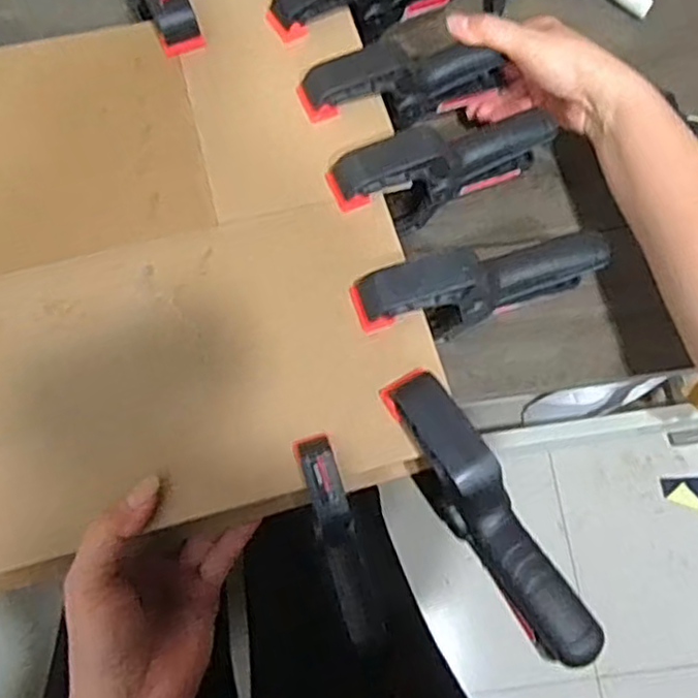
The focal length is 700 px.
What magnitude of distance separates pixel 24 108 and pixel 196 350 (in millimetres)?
219

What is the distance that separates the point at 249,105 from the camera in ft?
1.522

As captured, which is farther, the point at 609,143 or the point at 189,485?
the point at 609,143

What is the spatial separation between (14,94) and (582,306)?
0.428 meters

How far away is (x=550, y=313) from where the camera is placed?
1.655ft

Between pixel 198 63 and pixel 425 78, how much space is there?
16.0 centimetres

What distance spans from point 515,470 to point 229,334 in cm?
87.0

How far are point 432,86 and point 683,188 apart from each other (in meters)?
0.183

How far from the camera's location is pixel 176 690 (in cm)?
37.6

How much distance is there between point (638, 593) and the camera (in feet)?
3.742

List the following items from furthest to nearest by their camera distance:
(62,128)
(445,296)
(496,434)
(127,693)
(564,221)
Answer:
(496,434)
(564,221)
(62,128)
(445,296)
(127,693)

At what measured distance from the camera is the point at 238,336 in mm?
414

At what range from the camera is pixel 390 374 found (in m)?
0.412

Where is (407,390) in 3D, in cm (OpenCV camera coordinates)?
(3.2, 2.1, 38.7)

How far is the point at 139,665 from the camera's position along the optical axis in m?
0.364

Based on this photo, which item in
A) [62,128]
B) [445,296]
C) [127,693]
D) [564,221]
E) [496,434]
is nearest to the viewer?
[127,693]

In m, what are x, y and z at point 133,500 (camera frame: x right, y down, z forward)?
(-0.112, 0.076, 0.368)

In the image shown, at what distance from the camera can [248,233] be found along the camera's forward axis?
43.3 centimetres

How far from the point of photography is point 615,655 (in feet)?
3.644

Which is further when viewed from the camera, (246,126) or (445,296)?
(246,126)

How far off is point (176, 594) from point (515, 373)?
0.262 meters

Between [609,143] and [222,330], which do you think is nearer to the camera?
[222,330]

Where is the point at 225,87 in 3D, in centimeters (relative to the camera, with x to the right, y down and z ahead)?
(-8.6, -18.3, 46.7)
